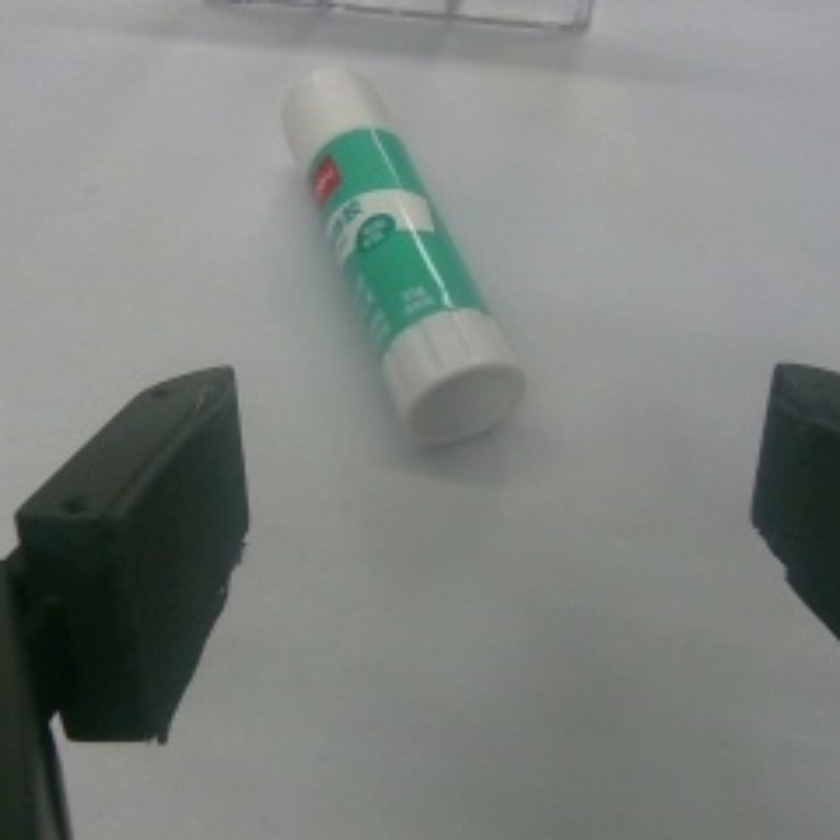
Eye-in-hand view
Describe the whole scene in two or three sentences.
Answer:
A glue stick with a green label and white ends lies on a plain, pale surface. Two dark gripper fingers reach in from the left and right sides. The edge of a clear object is just visible at the top of the photo.
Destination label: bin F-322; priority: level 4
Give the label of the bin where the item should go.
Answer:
Bin F-322
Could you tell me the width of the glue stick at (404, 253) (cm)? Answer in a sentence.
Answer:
A gripper closing on the glue stick at (404, 253) needs an opening of about 2.3 cm.
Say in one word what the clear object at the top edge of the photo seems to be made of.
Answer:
Plastic
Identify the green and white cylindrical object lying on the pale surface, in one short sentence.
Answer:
It is a glue stick.
